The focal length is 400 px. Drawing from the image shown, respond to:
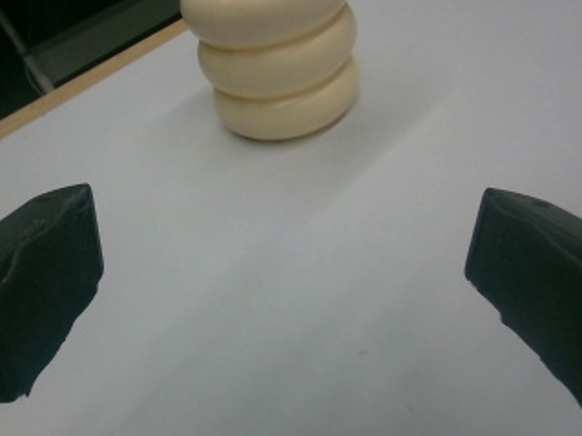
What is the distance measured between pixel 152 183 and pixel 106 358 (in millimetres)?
123

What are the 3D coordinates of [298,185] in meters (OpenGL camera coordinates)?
(0.004, 0.019, -0.235)

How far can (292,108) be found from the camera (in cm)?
24.5

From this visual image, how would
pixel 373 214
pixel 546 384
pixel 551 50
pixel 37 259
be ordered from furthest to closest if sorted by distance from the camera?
pixel 551 50 > pixel 373 214 > pixel 546 384 > pixel 37 259

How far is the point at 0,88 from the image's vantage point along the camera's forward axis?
4.783 feet

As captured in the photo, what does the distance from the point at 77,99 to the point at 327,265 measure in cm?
32.8

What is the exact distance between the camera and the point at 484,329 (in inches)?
6.35

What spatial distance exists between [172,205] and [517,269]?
0.655 feet

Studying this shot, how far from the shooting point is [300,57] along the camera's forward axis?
0.22 metres

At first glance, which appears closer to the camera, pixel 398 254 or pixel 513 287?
pixel 513 287

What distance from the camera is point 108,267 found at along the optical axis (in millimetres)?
215

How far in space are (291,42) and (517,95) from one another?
146 millimetres

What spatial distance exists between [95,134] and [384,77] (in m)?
0.24

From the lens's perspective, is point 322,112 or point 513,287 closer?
point 513,287

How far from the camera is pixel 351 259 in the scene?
0.633 feet

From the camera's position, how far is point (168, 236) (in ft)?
0.73

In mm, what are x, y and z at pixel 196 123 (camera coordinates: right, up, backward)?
(-75, 74, -304)

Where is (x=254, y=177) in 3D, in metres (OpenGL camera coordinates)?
(-0.023, 0.025, -0.246)

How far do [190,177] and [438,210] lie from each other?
0.496ft

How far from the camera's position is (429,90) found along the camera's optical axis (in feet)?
0.91

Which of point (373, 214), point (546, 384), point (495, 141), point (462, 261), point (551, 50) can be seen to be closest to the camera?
point (546, 384)

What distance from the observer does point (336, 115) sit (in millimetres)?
262
